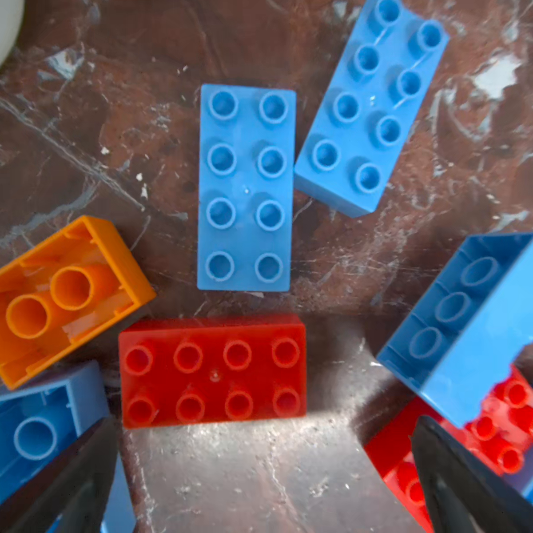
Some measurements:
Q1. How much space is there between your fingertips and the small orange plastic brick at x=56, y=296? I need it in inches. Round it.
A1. 3 inches

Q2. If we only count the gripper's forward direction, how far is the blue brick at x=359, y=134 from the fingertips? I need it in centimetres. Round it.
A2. 5 centimetres

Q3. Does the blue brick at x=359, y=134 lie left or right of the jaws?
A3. right

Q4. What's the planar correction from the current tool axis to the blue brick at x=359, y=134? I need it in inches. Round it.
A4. right 1 inch, then up 3 inches

